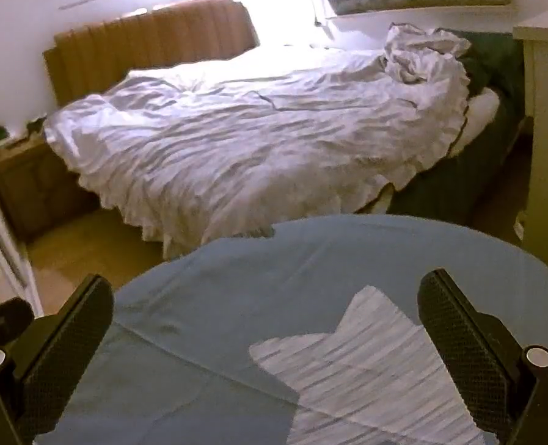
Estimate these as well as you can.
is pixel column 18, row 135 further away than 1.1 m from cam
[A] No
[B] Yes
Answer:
B
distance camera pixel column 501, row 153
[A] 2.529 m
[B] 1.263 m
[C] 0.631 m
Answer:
B
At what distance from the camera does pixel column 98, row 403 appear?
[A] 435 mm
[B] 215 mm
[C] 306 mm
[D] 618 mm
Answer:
C
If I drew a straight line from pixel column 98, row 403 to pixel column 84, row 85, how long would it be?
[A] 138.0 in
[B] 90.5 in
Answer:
B
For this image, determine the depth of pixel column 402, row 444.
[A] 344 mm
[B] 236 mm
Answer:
B
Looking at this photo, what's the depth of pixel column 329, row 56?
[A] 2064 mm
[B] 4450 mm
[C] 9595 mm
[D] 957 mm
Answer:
A
